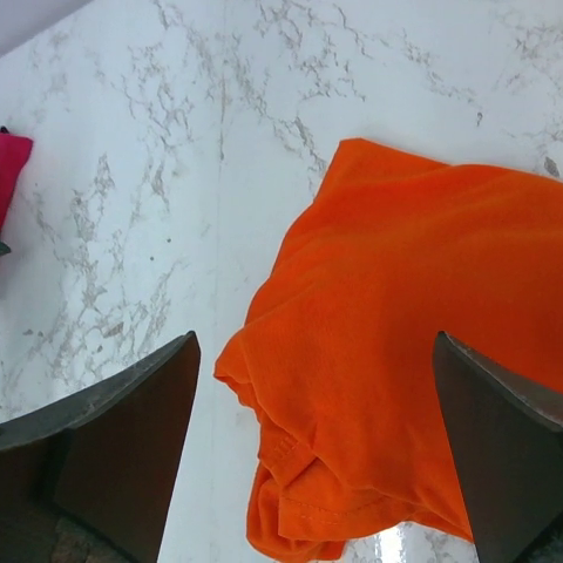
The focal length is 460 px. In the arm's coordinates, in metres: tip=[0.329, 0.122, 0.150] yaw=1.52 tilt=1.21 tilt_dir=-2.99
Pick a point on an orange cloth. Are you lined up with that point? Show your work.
Orange cloth: pixel (561, 280)
Where the gripper would land, going straight down: (397, 370)
Gap right in the image ≈ 0.075 m
Gap up in the image ≈ 0.037 m
Image right, in the arm's axes = (cos(yaw), sin(yaw)) = (cos(1.52), sin(1.52)) = (0.051, 0.999)
Image up, in the arm's axes = (-sin(yaw), cos(yaw)) = (-0.999, 0.051)
Move = gap right · image right + gap up · image up = 0.075 · (0.051, 0.999) + 0.037 · (-0.999, 0.051) = (-0.033, 0.077) m
New position = tip + move = (0.329, 0.122) + (-0.033, 0.077) = (0.296, 0.199) m
Length of the move = √((-0.033)² + 0.077²) = 0.084 m
Lined up (within 0.02 m)? 0.084 ≥ 0.02, so no
